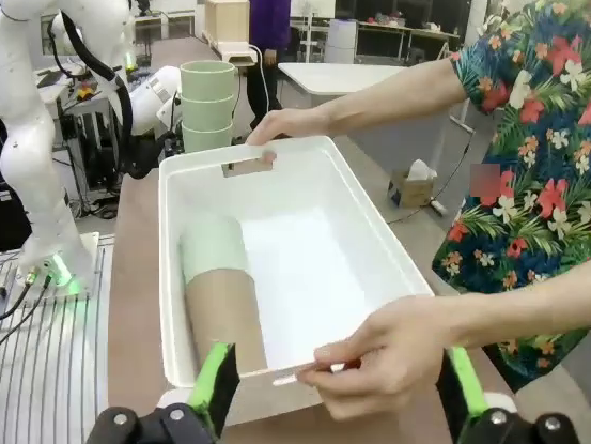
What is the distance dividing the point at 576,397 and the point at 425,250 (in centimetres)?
120.9

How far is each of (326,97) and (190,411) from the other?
5.846 feet

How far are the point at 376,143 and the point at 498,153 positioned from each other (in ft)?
9.152

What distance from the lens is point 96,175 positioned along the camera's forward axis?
2.496 metres

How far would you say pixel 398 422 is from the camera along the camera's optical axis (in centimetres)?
47.2

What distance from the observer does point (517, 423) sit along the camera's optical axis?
81 mm

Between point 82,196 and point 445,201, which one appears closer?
point 82,196

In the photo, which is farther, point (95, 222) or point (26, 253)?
point (95, 222)

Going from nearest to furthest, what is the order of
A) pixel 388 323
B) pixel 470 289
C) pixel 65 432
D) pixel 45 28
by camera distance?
pixel 388 323 → pixel 65 432 → pixel 470 289 → pixel 45 28

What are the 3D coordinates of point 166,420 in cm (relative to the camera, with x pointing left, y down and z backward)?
(3.5, 5.3, -8.8)

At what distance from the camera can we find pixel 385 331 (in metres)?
0.291

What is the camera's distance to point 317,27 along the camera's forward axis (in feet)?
16.584

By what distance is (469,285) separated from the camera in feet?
2.402

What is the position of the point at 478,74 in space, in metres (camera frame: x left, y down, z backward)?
(-0.322, -0.266, -0.590)

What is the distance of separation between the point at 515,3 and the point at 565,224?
22.712ft

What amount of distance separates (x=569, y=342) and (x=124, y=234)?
36.30 inches

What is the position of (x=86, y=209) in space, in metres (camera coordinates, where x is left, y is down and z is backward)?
(1.421, -0.096, -2.319)

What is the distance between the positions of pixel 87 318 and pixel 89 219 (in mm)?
1815

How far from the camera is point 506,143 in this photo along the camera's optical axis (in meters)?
0.605

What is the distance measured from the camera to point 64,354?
672mm

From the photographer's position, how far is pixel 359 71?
214.3 cm

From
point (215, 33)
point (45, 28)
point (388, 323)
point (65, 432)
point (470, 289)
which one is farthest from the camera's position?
point (45, 28)
